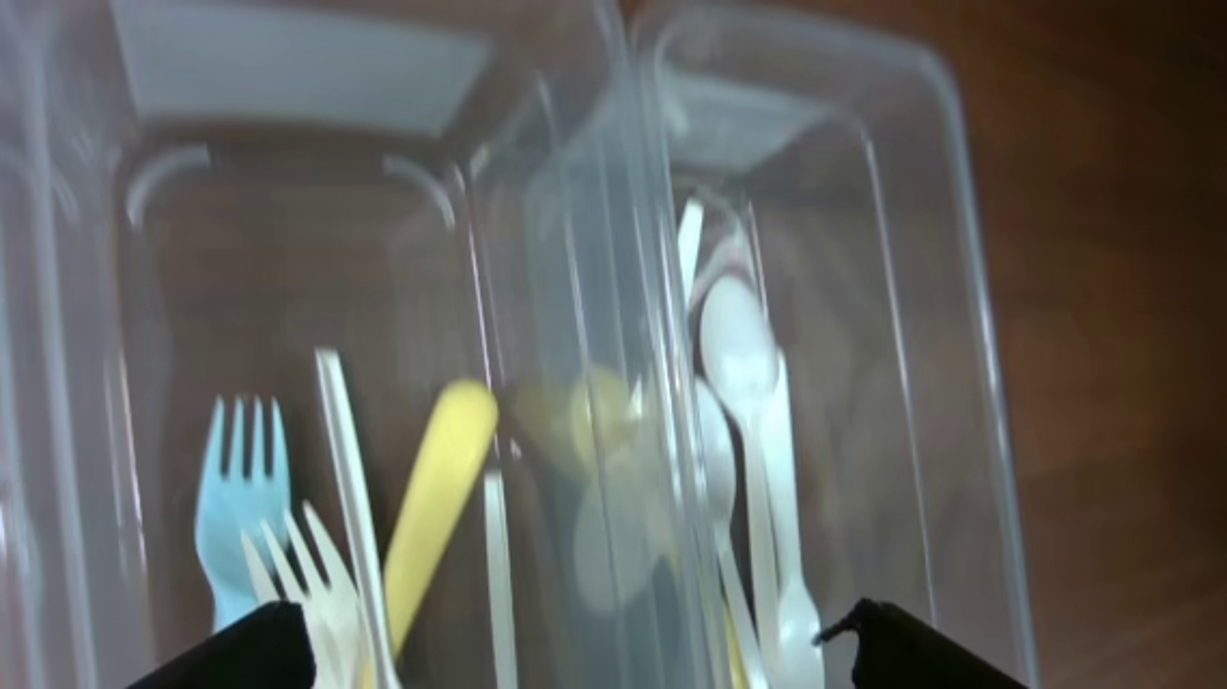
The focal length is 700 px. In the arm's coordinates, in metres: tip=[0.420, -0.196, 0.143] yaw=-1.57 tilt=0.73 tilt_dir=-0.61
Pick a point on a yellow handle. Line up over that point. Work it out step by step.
Yellow handle: at (435, 500)
Spot straight below the gripper: (369, 540)
Offset right in the picture ≈ 0.020 m
Offset up in the picture ≈ 0.014 m
Picture right, in the arm's axes = (cos(yaw), sin(yaw)) = (cos(-1.57), sin(-1.57)) = (0.001, -1.000)
Picture up, in the arm's axes = (-sin(yaw), cos(yaw)) = (1.000, 0.001)
Move = offset right * picture right + offset up * picture up = 0.020 * (0.001, -1.000) + 0.014 * (1.000, 0.001) = (0.014, -0.020) m
Target = tip + move = (0.420, -0.196) + (0.014, -0.020) = (0.434, -0.216) m
Length of the move = sqrt(0.014^2 + (-0.020)^2) = 0.024 m
Lined up before the move (within 0.02 m)? 0.024 >= 0.02, so no
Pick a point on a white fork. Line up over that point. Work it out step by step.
White fork: at (311, 586)
Spot straight below the gripper: (369, 540)
Offset right in the picture ≈ -0.017 m
Offset up in the picture ≈ -0.013 m
Picture right, in the arm's axes = (cos(yaw), sin(yaw)) = (cos(-1.57), sin(-1.57)) = (0.001, -1.000)
Picture up, in the arm's axes = (-sin(yaw), cos(yaw)) = (1.000, 0.001)
Move = offset right * picture right + offset up * picture up = -0.017 * (0.001, -1.000) + (-0.013) * (1.000, 0.001) = (-0.013, 0.017) m
Target = tip + move = (0.420, -0.196) + (-0.013, 0.017) = (0.407, -0.179) m
Length of the move = sqrt((-0.013)^2 + 0.017^2) = 0.021 m
Lined up before the move (within 0.02 m)? 0.021 >= 0.02, so no
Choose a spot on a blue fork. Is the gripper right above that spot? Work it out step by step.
Blue fork: at (237, 500)
Spot straight below the gripper: (369, 540)
Offset right in the picture ≈ -0.040 m
Offset up in the picture ≈ 0.014 m
Picture right, in the arm's axes = (cos(yaw), sin(yaw)) = (cos(-1.57), sin(-1.57)) = (0.001, -1.000)
Picture up, in the arm's axes = (-sin(yaw), cos(yaw)) = (1.000, 0.001)
Move = offset right * picture right + offset up * picture up = -0.040 * (0.001, -1.000) + 0.014 * (1.000, 0.001) = (0.014, 0.040) m
Target = tip + move = (0.420, -0.196) + (0.014, 0.040) = (0.434, -0.156) m
Length of the move = sqrt(0.014^2 + 0.040^2) = 0.042 m
Lined up (within 0.02 m)? 0.042 >= 0.02, so no
